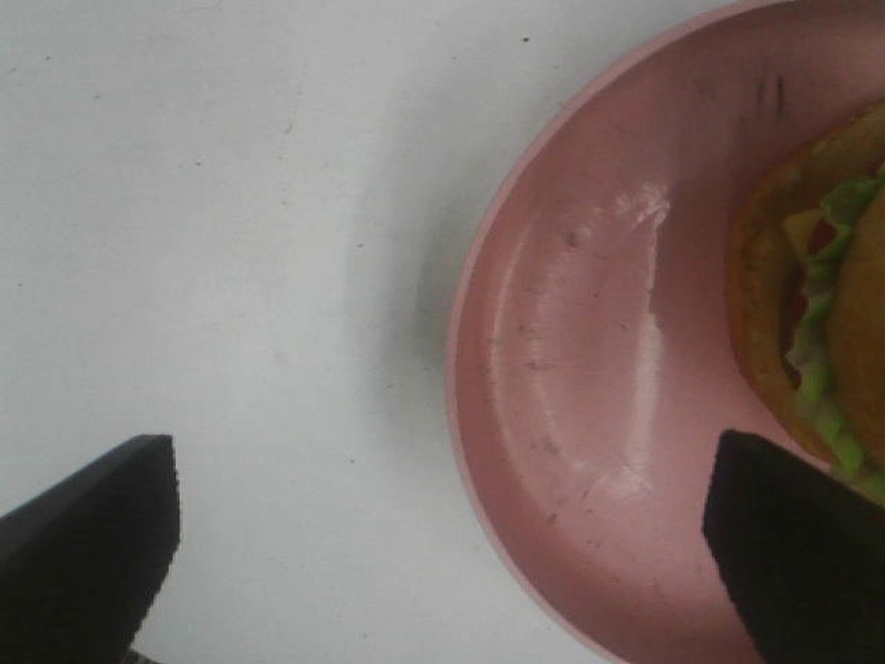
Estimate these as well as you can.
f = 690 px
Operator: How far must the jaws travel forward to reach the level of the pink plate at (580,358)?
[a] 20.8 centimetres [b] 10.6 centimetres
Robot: [b]
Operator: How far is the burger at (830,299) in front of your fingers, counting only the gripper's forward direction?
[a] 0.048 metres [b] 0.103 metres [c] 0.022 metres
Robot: [a]
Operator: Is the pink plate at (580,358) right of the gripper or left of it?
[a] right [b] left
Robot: [a]
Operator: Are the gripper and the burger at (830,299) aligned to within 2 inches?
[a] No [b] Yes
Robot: [a]
